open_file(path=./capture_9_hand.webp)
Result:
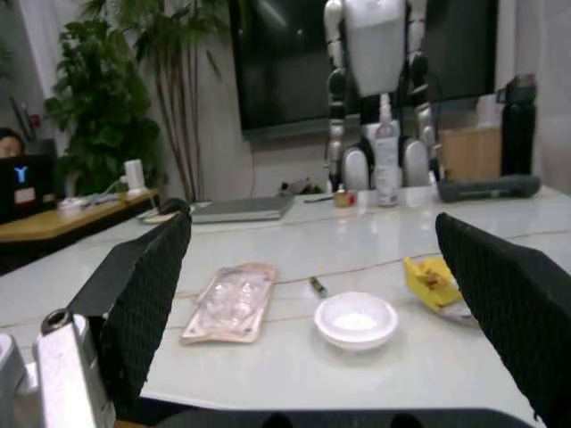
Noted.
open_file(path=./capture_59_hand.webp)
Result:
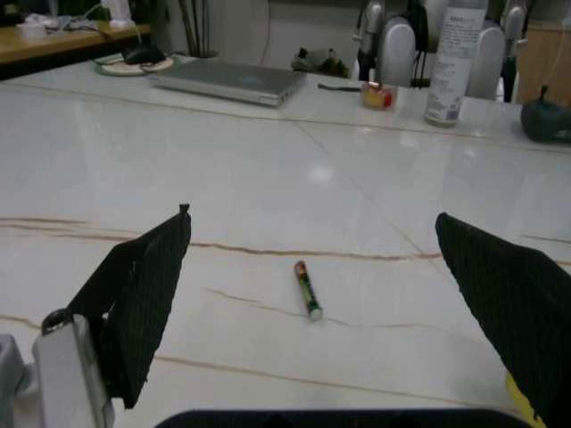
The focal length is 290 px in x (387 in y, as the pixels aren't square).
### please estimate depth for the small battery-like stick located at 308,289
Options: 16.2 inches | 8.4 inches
8.4 inches

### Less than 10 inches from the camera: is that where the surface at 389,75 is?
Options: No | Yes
No

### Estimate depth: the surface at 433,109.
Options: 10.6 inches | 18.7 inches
18.7 inches

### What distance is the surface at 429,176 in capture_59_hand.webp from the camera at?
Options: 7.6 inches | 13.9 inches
13.9 inches

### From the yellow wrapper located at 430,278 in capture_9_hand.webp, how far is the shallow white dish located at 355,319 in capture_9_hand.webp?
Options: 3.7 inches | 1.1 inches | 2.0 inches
3.7 inches

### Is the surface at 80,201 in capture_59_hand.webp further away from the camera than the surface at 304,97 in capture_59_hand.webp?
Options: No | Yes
No

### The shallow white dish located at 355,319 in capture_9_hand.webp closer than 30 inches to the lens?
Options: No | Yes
Yes

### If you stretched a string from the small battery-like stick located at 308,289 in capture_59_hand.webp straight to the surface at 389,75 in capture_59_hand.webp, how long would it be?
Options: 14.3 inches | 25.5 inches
25.5 inches

